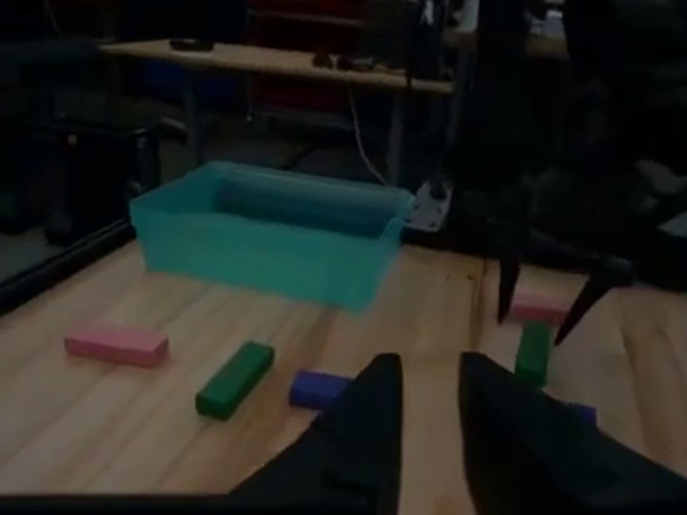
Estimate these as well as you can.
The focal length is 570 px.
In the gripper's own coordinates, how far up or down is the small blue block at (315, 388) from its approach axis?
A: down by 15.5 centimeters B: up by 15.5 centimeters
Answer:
A: down by 15.5 centimeters
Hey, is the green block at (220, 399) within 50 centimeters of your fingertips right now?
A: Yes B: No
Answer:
A: Yes
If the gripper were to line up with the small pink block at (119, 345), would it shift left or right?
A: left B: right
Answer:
A: left
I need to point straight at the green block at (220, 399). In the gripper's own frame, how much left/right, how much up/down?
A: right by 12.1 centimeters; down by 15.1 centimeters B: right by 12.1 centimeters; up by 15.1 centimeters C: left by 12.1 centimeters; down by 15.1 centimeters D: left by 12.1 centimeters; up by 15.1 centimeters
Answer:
C: left by 12.1 centimeters; down by 15.1 centimeters
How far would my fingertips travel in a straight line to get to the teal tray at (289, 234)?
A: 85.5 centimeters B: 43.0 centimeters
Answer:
B: 43.0 centimeters
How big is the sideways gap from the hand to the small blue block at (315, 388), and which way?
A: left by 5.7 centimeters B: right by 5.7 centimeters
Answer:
A: left by 5.7 centimeters
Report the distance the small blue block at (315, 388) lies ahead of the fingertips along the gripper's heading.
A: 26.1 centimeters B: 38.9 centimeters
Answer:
A: 26.1 centimeters
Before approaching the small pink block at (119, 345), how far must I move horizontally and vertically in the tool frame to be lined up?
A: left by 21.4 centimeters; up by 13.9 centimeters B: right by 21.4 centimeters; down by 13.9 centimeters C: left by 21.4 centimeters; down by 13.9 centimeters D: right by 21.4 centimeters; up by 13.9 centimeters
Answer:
C: left by 21.4 centimeters; down by 13.9 centimeters
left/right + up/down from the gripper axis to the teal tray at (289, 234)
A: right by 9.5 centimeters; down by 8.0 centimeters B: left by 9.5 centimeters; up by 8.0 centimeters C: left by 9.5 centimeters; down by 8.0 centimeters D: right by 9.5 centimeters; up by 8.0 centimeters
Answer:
C: left by 9.5 centimeters; down by 8.0 centimeters
